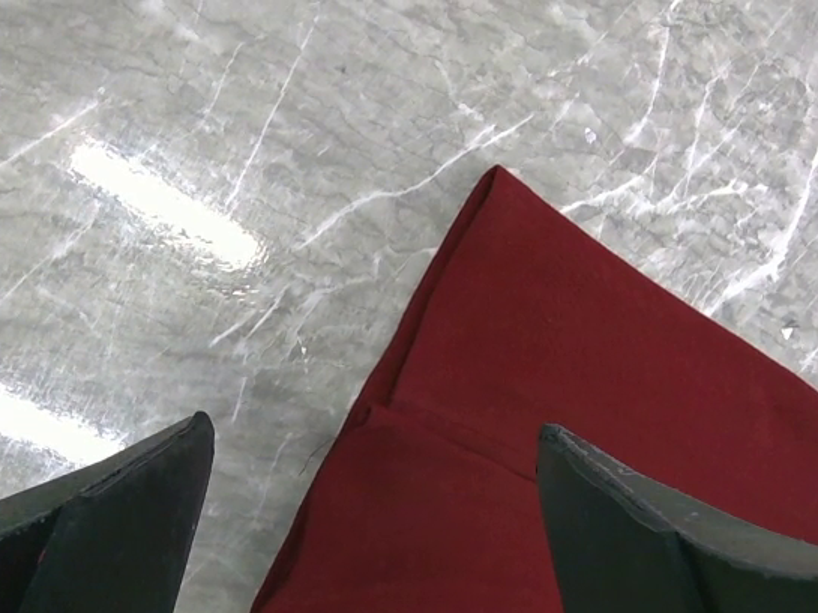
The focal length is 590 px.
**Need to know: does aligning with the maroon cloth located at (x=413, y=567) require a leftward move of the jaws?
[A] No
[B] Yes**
[A] No

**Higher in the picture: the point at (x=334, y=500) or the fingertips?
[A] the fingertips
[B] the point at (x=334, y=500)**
[A] the fingertips

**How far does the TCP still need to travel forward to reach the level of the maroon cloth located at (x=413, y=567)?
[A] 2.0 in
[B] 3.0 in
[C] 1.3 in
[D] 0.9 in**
[D] 0.9 in

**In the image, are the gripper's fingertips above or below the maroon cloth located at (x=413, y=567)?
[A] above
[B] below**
[A] above

